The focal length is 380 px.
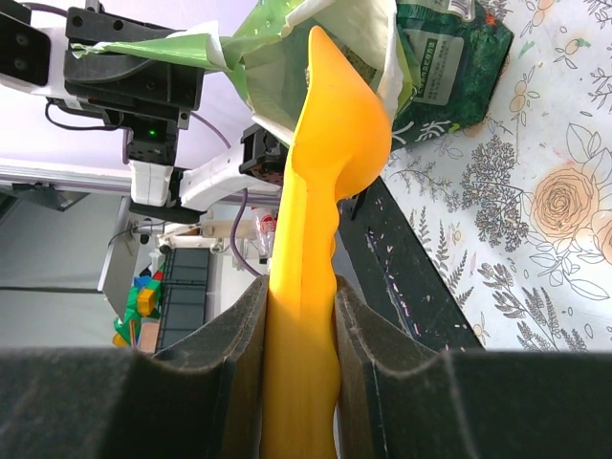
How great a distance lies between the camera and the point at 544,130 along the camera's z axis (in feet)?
0.733

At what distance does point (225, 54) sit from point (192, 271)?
2.926 meters

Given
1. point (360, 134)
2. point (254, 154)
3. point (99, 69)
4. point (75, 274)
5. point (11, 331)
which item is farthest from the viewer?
point (75, 274)

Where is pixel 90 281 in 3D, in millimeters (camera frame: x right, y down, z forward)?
(-1836, 407, 3168)

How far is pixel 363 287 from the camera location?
460 mm

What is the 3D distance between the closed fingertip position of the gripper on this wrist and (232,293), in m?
2.864

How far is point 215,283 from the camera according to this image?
2958 millimetres

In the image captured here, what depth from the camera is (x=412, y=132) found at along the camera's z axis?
29.6 centimetres

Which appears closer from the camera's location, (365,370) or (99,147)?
(365,370)

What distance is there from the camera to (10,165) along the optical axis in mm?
780

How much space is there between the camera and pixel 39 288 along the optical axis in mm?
3039

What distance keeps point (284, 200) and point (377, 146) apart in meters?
0.055

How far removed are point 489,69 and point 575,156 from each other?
0.091 meters

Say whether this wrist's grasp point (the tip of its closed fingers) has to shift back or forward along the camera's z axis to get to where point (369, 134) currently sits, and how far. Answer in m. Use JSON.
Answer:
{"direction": "forward", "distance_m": 0.021}

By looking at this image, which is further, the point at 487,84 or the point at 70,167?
the point at 70,167

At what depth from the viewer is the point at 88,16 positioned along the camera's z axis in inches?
11.06

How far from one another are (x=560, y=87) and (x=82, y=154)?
2.878 ft

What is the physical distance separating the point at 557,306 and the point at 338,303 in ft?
0.531

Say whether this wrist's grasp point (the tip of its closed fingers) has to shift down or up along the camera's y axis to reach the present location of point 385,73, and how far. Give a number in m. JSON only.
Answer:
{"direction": "up", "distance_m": 0.101}

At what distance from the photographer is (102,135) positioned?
2.597ft

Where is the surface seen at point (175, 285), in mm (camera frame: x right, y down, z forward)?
(-993, 392, 2844)

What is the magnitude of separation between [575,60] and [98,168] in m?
0.886

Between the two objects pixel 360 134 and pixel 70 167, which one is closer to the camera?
pixel 360 134

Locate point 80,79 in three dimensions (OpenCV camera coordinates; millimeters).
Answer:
(-172, -117, 283)

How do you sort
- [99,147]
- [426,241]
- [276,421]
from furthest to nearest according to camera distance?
1. [99,147]
2. [426,241]
3. [276,421]

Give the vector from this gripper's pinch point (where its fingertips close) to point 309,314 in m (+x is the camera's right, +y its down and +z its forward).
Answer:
(0.002, 0.006, -0.033)

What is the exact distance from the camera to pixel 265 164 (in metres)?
0.499
